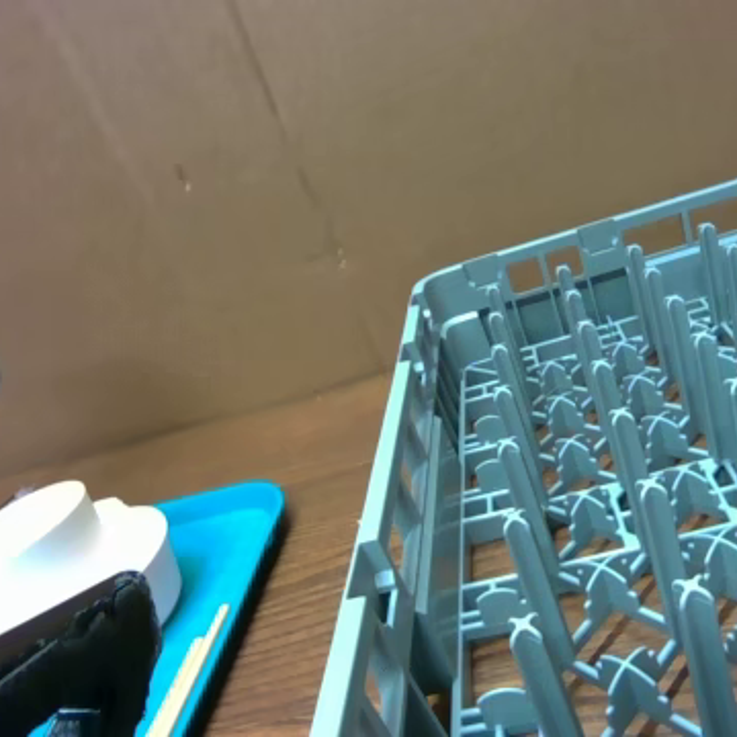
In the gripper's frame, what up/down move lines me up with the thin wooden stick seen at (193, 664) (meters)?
0.227m down.
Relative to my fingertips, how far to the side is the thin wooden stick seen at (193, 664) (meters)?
0.153m to the left.
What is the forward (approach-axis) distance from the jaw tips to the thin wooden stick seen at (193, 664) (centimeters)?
18.7cm.
